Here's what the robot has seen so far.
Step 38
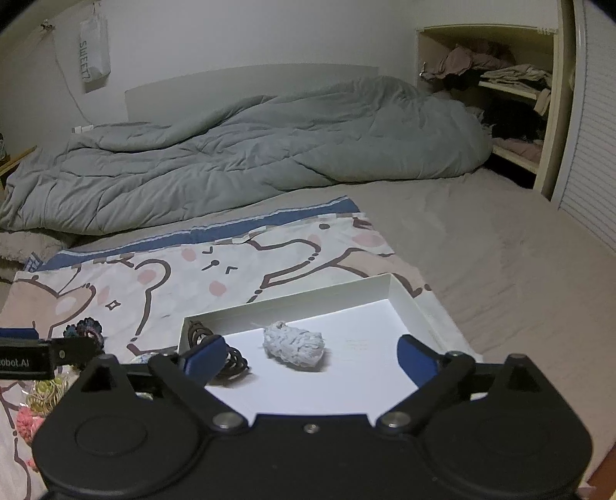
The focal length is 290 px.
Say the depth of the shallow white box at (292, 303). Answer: About 0.401 meters.
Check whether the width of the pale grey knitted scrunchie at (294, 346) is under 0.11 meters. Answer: Yes.
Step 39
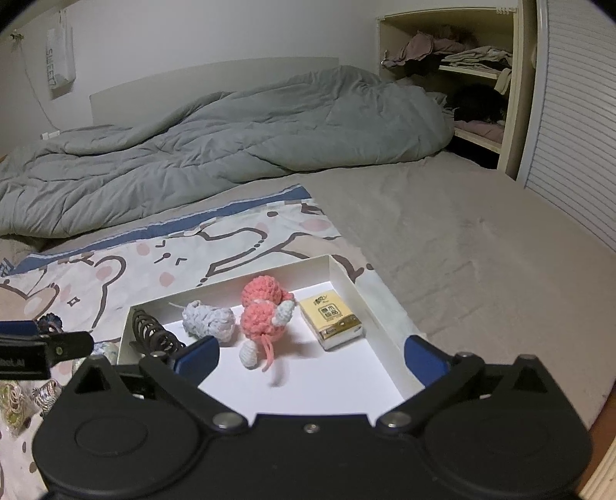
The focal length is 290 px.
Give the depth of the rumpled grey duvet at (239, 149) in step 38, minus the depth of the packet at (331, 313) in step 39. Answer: 0.450 meters.
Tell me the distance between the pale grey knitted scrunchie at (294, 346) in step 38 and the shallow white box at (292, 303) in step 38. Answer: About 0.079 meters.
